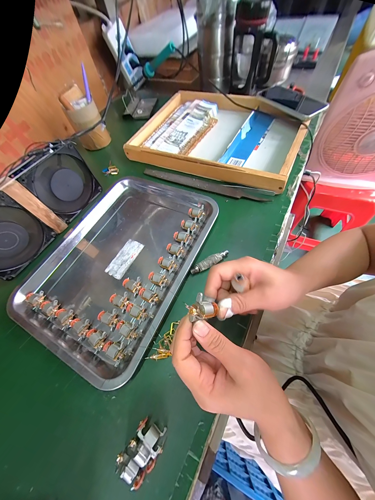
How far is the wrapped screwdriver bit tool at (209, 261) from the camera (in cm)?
29.9
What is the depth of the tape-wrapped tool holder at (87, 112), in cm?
48.0
